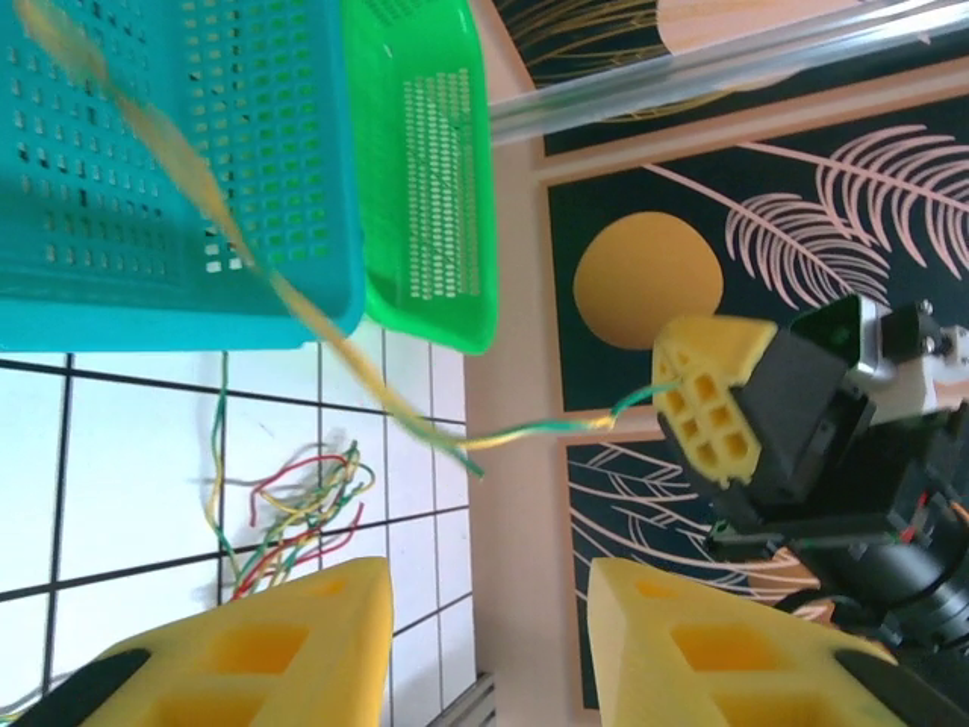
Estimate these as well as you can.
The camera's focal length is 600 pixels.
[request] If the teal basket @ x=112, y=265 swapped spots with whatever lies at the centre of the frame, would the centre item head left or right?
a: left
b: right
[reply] a
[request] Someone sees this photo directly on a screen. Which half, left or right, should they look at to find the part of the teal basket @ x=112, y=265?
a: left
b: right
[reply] a
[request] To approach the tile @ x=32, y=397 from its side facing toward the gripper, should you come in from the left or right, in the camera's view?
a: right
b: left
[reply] a
